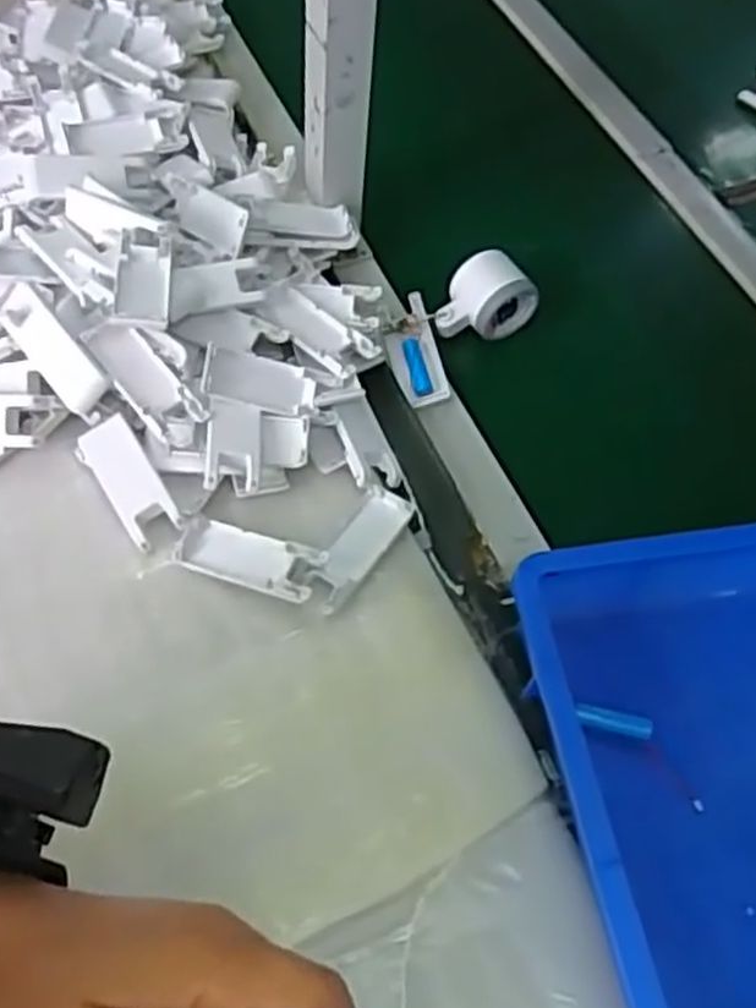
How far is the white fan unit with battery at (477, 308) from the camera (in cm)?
74.8
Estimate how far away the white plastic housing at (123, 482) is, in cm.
65.0
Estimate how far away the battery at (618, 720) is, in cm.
58.2
